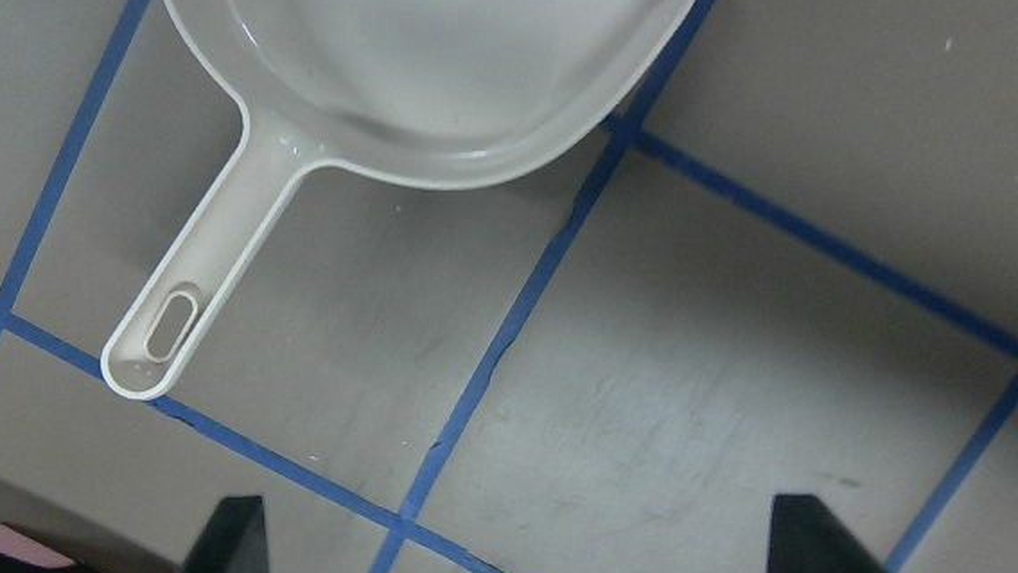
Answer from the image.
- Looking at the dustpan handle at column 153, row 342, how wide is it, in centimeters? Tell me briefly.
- Measured across, the dustpan handle at column 153, row 342 comes to 3.1 cm.
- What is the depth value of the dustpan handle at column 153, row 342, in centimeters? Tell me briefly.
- In camera coordinates, the dustpan handle at column 153, row 342 has a depth of 34.9 cm.
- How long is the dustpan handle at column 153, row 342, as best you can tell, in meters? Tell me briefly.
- The longest visible dimension of the dustpan handle at column 153, row 342 is 0.130 m.
